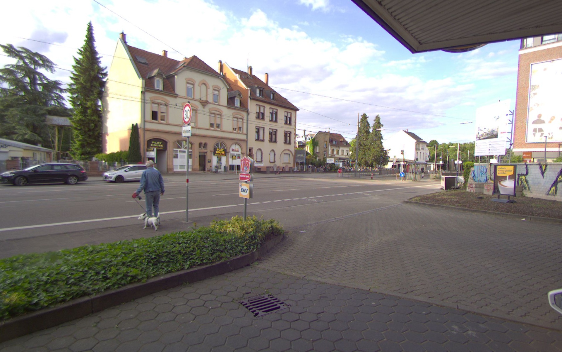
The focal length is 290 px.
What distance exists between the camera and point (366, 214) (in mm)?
10182

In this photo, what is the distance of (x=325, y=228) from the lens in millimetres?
7973

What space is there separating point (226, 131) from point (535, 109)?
3732 centimetres

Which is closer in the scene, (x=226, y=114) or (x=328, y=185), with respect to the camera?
(x=328, y=185)

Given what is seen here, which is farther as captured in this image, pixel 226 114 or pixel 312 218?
pixel 226 114

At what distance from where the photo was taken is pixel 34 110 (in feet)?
202

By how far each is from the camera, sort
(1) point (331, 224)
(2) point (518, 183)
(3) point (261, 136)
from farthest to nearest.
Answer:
(3) point (261, 136) → (2) point (518, 183) → (1) point (331, 224)

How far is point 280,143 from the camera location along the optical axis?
51.0m

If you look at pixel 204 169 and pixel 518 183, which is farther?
pixel 204 169

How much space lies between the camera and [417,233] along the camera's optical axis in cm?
711

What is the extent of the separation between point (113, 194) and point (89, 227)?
23.0 ft

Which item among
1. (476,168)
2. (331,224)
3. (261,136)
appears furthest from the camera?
(261,136)

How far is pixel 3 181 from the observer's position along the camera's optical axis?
65.3 ft

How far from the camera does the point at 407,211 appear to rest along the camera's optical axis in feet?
35.2

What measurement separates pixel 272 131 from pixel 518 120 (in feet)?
109

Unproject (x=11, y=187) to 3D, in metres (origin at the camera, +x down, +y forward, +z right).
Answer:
(0.51, 16.48, -15.52)

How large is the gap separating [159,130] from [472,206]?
107 ft

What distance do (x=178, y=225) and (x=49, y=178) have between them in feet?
60.9

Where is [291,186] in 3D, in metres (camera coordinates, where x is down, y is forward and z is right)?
(0.59, 20.45, 0.59)

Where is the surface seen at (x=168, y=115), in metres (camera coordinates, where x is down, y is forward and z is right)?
(-7.24, 34.93, -13.87)

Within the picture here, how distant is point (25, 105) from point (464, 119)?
3255 inches

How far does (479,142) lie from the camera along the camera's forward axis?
18.6 meters

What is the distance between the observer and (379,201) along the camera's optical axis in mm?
13960
